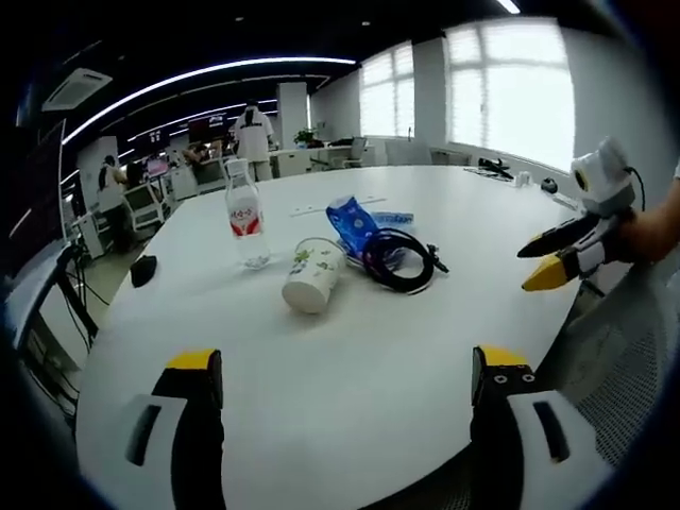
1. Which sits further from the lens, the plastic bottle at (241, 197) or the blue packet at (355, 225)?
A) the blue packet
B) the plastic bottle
A
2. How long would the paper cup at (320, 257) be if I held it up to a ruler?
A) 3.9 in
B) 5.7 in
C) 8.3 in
A
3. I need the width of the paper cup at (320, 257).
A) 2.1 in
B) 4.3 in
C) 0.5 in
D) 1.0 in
A
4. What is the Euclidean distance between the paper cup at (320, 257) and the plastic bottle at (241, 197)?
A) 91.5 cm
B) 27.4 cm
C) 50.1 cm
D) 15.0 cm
D
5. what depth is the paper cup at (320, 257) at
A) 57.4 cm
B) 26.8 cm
B
